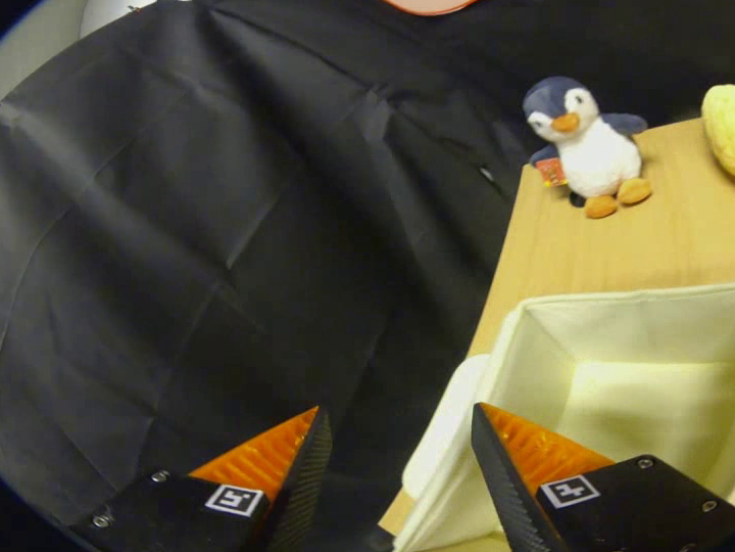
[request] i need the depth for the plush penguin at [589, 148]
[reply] I'd estimate 0.347 m.
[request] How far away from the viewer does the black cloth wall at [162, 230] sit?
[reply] 0.620 m, roughly.
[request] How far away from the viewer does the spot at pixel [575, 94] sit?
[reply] About 0.305 m from the camera.
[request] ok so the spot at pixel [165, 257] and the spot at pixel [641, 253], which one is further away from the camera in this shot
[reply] The spot at pixel [165, 257] is further.
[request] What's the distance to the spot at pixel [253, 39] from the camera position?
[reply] 0.652 m or so.
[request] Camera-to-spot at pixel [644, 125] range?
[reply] Maybe 0.278 m.
